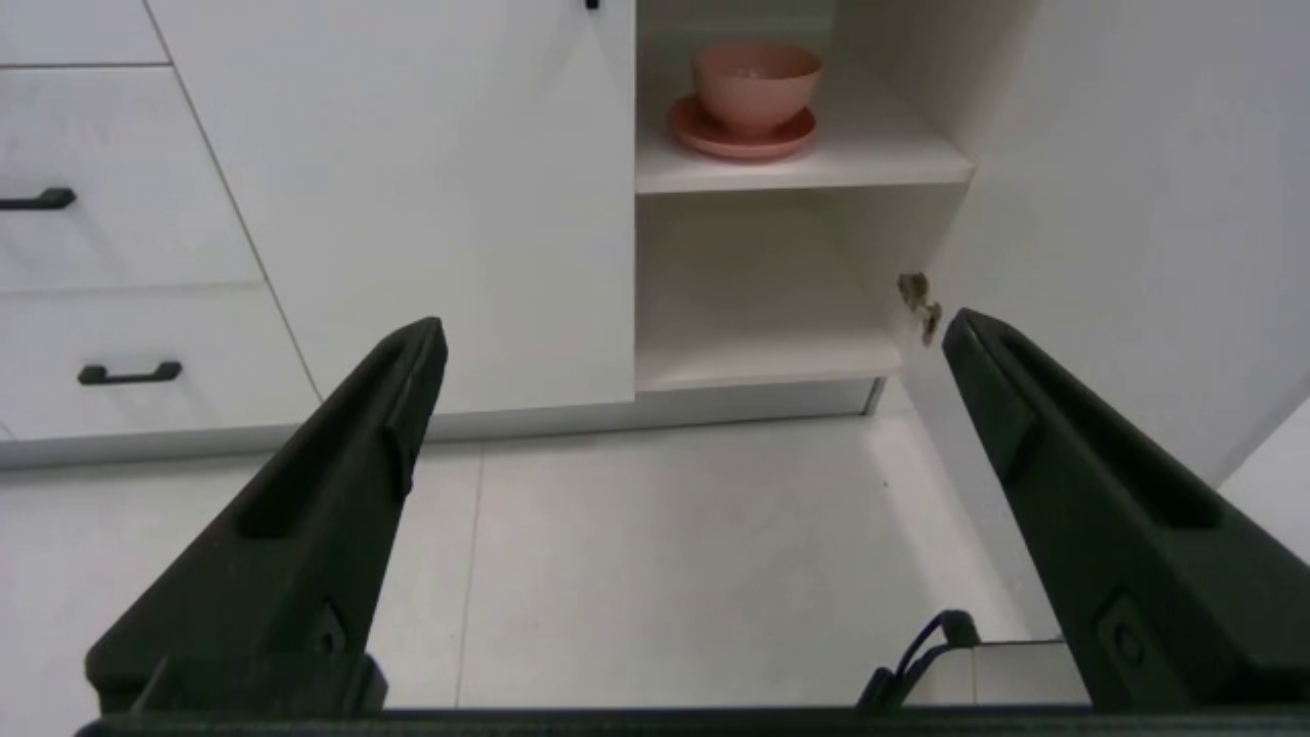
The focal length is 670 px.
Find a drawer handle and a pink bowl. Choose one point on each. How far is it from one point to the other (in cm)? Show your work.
Drawer handle: pixel (93, 377), depth ≈ 74.4 cm
Pink bowl: pixel (766, 84), depth ≈ 70.3 cm
Difference across the image ≈ 80.7 cm
Depth difference = 74.4 − 70.3 = 4.1 cm
Distance = √(difference across the image² + depth difference²) = √(80.7² + 4.1²) = 80.8 cm
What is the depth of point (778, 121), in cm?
74.5
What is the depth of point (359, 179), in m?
0.642
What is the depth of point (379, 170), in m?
0.639
